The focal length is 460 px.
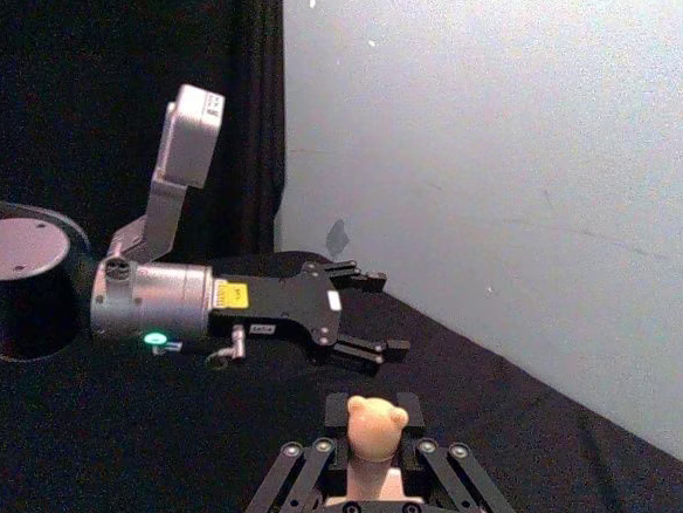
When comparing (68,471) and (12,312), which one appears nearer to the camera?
(12,312)

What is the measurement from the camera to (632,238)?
43.7 cm

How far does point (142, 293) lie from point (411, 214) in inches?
17.78

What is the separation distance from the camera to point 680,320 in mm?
411

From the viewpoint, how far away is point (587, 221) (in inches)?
18.52

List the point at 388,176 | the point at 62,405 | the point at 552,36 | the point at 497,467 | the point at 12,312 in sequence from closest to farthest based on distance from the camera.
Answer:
the point at 12,312
the point at 497,467
the point at 62,405
the point at 552,36
the point at 388,176

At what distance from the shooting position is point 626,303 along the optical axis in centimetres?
44.7

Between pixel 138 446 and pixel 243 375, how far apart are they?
0.132 metres

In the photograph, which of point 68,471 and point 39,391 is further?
point 39,391

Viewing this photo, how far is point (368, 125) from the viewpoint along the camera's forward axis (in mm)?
738

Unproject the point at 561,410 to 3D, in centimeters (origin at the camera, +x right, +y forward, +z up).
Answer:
(22.9, 46.9, -16.0)

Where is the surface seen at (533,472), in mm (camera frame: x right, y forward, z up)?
(164, 385, -184)

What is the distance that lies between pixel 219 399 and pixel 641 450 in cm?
40.1

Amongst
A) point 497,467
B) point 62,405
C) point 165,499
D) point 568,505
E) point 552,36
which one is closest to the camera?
point 165,499

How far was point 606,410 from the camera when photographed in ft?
1.551

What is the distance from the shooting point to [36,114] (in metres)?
0.796

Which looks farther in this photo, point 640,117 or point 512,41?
point 512,41

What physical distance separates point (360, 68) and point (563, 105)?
0.358 meters

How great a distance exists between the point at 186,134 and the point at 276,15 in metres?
0.776

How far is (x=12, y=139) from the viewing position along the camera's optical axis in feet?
2.588

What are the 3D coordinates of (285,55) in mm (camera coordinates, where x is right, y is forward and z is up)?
(-110, 915, 397)

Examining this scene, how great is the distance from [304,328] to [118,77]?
733mm

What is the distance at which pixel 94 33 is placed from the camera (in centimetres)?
80.3
